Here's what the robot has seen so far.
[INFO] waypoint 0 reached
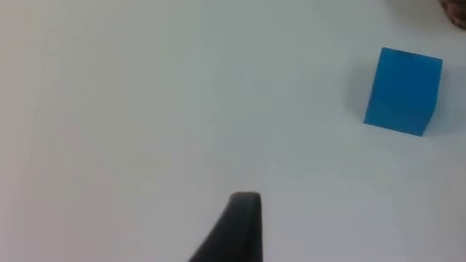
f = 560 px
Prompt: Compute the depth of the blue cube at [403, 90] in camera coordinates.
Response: 17.4 inches.

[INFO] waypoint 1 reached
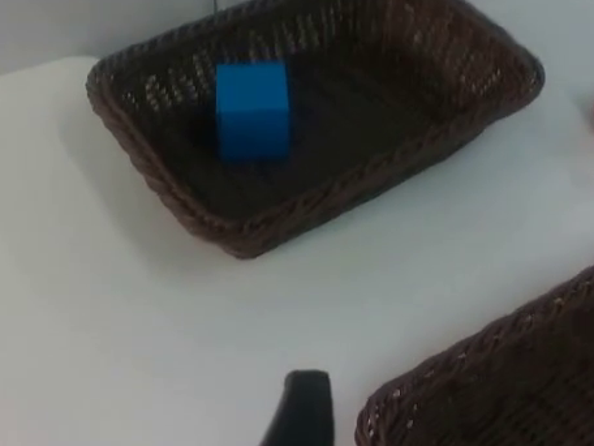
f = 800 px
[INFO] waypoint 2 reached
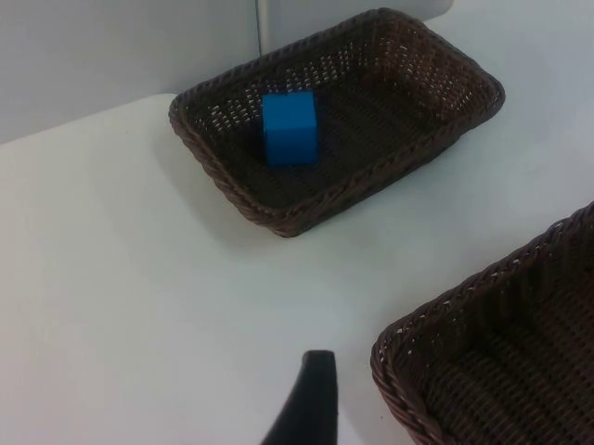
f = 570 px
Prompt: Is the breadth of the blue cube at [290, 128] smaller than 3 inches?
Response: Yes.

